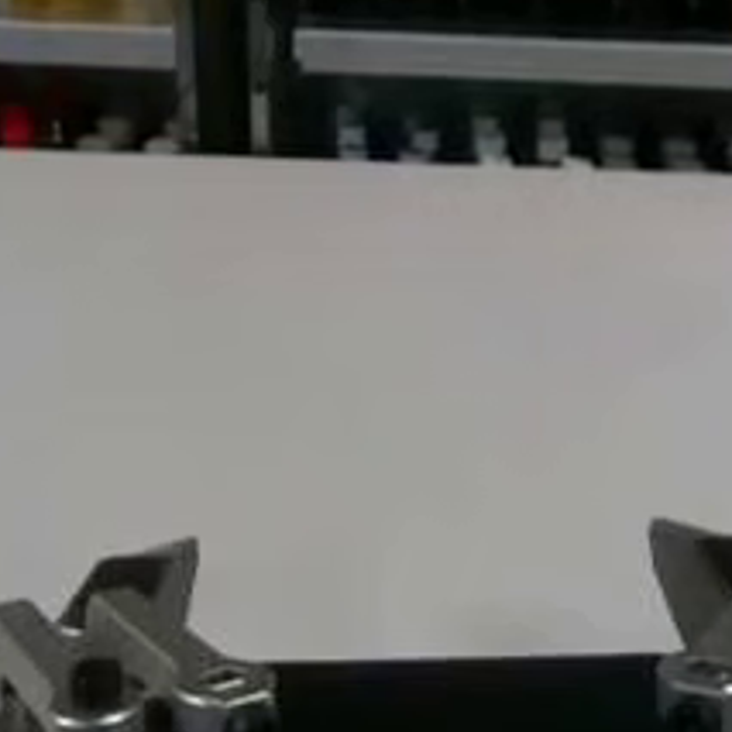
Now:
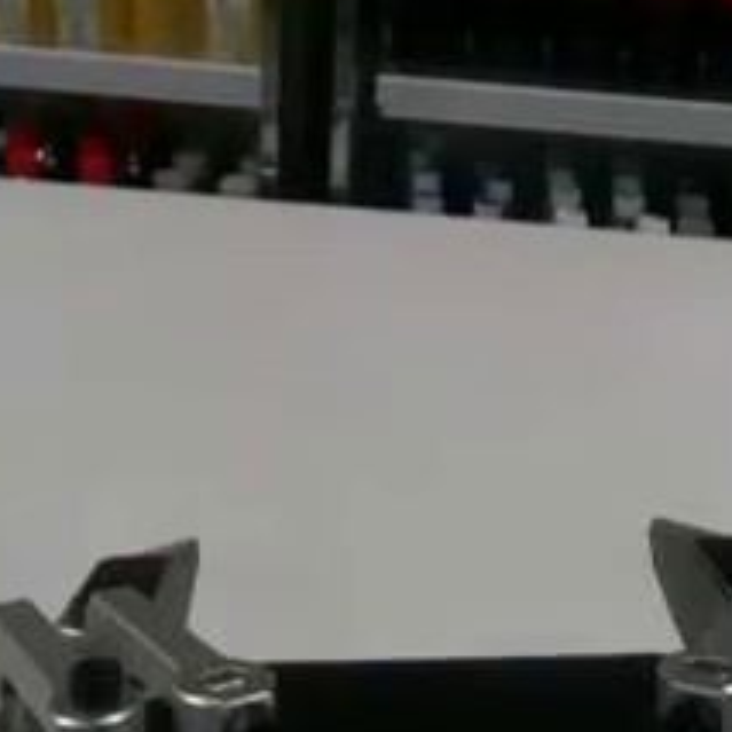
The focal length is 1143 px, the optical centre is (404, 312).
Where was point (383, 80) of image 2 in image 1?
[300, 35]
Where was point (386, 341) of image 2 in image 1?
[292, 286]
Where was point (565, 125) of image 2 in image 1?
[484, 71]
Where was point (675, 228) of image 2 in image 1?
[599, 166]
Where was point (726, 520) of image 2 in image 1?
[620, 437]
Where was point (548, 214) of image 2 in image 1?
[473, 159]
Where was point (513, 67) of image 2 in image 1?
[430, 15]
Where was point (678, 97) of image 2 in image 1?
[594, 38]
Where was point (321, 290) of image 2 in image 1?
[228, 240]
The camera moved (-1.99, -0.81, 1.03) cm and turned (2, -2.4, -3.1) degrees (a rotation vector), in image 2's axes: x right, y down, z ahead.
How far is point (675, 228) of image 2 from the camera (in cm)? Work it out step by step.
In image 1: (599, 166)
Lens distortion: small
Corrected for the turn = (599, 166) rotated by (-2, 2.4, 3.1) degrees = (654, 217)
Parallax in x = 654 - 675 = -21 px
Pixels from centre = 654 - 404 = 250 px
Depth = (focal length * move right - pixels from centre * move ahead) / parallax = (1143 * (-1.99) - 250 * 1.03) / (-21) = (-2274.57 - 257.5) / (-21) = -2532.07 / (-21) = 120.6 cm
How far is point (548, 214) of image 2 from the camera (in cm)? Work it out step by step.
In image 1: (473, 159)
Lens distortion: small
Corrected for the turn = (473, 159) rotated by (-2, 2.4, 3.1) degrees = (528, 204)
Parallax in x = 528 - 548 = -20 px
Pixels from centre = 528 - 404 = 124 px
Depth = (focal length * move right - pixels from centre * move ahead) / parallax = (1143 * (-1.99) - 124 * 1.03) / (-20) = (-2274.57 - 127.72) / (-20) = -2402.29 / (-20) = 120.1 cm
